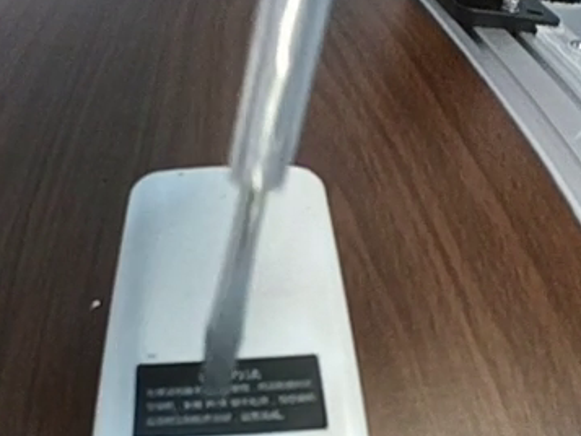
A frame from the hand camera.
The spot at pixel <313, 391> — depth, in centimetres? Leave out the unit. 10.1
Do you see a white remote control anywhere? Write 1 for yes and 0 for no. 1
